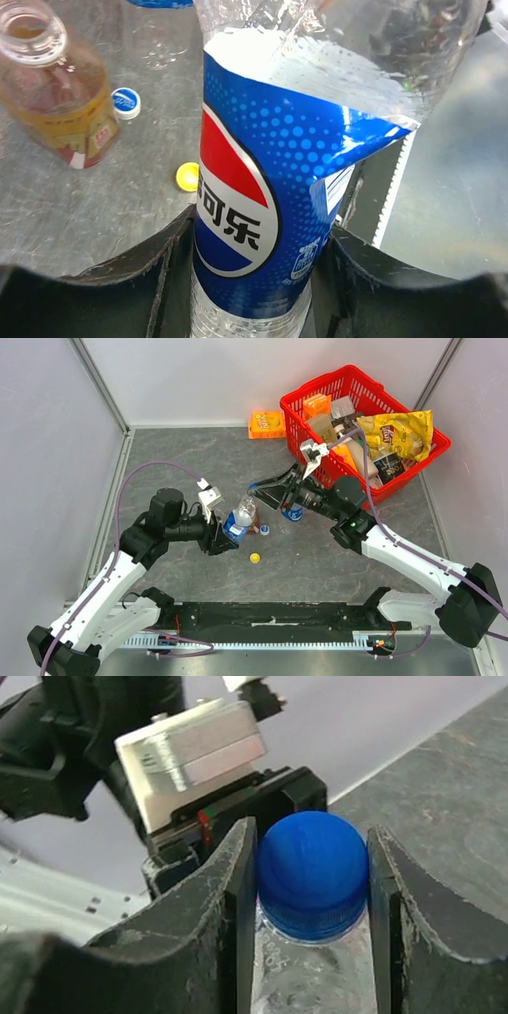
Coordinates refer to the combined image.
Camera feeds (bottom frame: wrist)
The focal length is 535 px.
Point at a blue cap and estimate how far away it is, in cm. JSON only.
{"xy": [312, 870], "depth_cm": 13.3}
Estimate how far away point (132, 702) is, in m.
0.266
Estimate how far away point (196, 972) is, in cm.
7.0
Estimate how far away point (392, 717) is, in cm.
80.1
